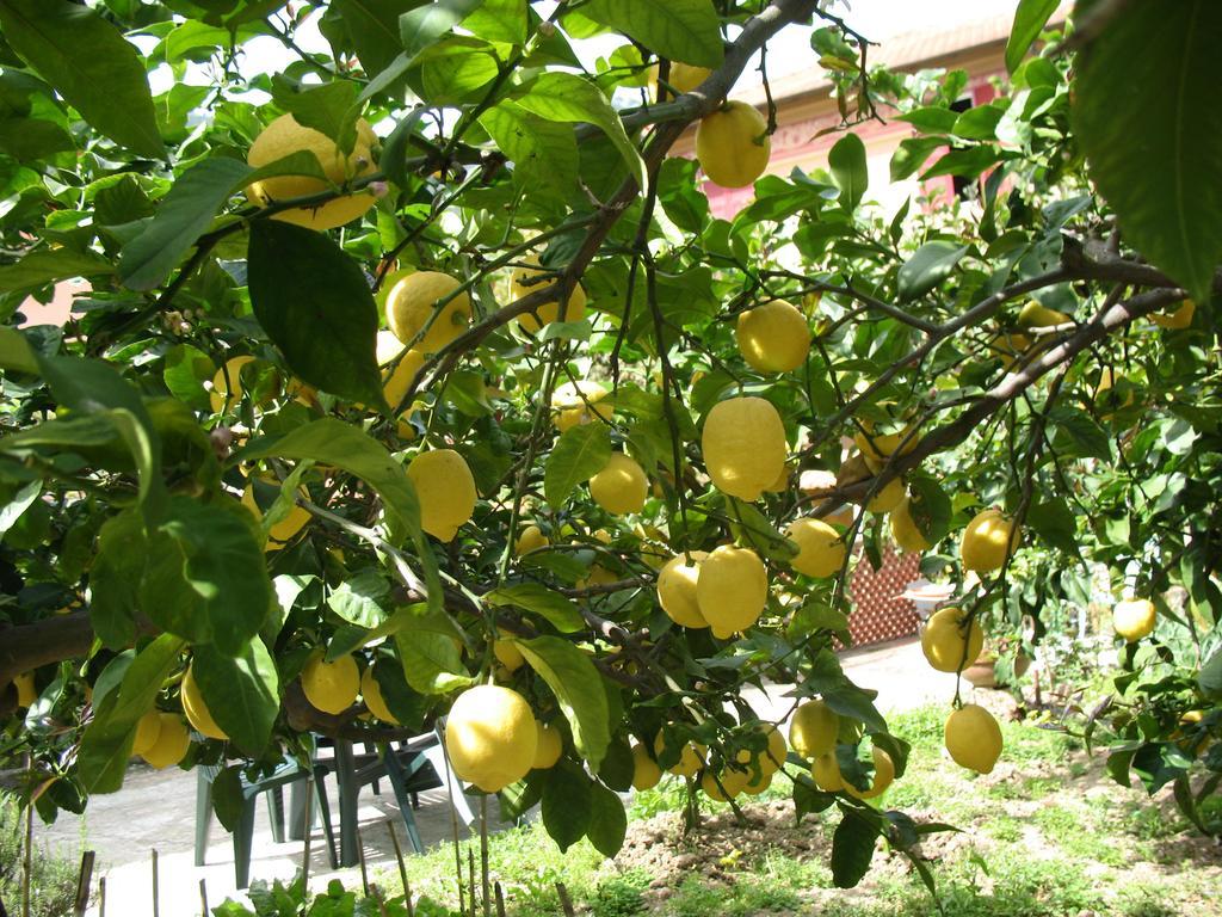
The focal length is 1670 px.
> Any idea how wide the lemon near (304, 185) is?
Just about 6.1 cm.
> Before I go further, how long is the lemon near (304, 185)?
Roughly 8.8 cm at its longest.
